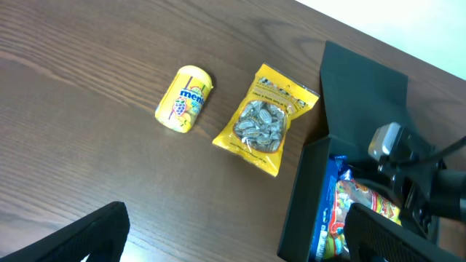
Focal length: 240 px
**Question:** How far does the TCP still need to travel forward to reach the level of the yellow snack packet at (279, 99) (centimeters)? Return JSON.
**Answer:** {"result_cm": 30.0}

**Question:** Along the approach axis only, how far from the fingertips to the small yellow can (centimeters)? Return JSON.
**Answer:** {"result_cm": 24.9}

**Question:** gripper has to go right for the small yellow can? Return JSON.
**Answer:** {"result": false}

